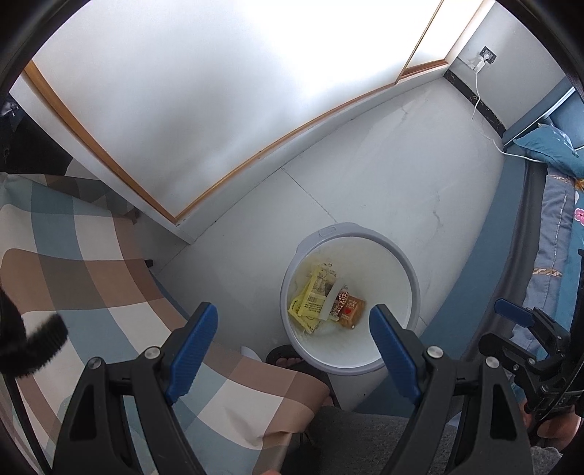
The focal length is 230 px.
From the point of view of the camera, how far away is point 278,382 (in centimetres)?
19.0

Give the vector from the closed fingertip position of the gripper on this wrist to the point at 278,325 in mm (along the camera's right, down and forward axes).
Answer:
(-29, 139, 359)

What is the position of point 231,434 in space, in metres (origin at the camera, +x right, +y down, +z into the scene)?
(-0.050, 0.155, 0.135)

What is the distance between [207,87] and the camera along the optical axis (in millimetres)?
204

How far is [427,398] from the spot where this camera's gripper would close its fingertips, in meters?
0.093

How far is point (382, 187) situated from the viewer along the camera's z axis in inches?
22.83

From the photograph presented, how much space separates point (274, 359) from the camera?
45.0 cm

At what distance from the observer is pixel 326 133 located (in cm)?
58.6

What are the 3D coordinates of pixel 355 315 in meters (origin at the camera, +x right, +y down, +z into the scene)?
(0.134, 0.139, 0.443)

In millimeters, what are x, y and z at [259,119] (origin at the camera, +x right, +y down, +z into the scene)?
(-55, -220, 335)

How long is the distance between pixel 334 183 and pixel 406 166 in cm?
26.3

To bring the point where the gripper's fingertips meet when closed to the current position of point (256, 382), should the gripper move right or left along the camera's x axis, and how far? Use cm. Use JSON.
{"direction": "left", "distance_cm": 3.4}

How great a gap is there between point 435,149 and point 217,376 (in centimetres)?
89.3

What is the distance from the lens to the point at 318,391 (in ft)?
0.616

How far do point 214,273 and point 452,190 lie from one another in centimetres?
78.1

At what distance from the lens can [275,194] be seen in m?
0.552

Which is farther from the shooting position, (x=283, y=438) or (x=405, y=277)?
(x=405, y=277)

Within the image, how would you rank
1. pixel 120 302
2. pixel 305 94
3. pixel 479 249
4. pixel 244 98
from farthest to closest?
1. pixel 479 249
2. pixel 305 94
3. pixel 244 98
4. pixel 120 302

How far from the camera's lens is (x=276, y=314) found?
49.4cm

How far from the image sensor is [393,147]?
0.616 m

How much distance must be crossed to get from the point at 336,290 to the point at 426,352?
1.339ft

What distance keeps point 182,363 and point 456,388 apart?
0.339 ft

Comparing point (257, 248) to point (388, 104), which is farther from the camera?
point (388, 104)

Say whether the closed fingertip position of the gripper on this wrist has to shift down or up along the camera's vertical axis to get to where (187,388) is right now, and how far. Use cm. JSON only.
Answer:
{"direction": "down", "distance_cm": 1.9}

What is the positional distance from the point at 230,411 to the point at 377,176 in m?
0.630

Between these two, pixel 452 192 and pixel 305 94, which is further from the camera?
pixel 452 192

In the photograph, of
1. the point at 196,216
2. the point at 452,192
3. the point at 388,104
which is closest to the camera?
the point at 196,216
